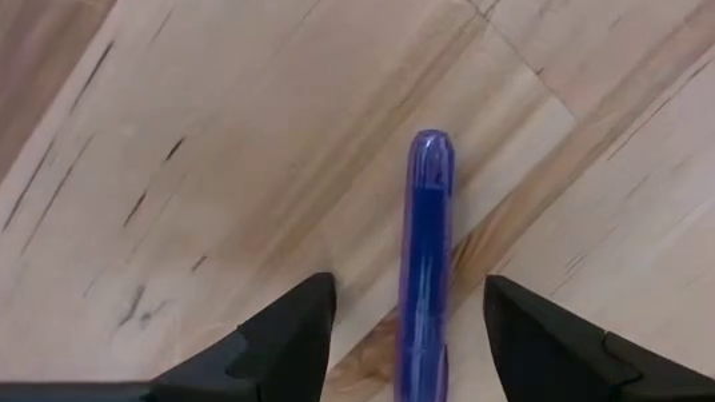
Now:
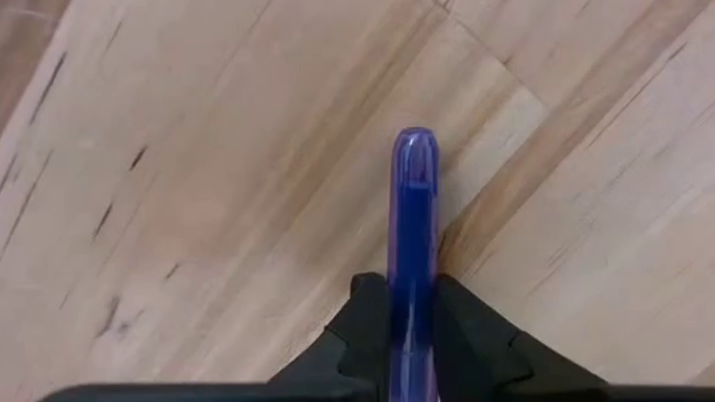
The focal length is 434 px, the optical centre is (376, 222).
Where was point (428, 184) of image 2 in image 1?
moved
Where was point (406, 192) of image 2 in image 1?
moved
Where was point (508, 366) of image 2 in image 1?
on the gripper
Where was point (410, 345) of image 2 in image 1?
moved
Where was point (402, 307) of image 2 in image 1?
moved
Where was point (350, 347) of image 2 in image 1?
on the gripper
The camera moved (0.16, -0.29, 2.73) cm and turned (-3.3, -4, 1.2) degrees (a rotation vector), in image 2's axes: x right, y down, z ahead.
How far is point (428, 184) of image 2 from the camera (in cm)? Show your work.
Same point in image 1: it moved, so can't triangulate
Depth by eye ≈ 9.4 cm
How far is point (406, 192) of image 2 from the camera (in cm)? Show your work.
Same point in image 1: it moved, so can't triangulate
Depth by eye ≈ 9.4 cm
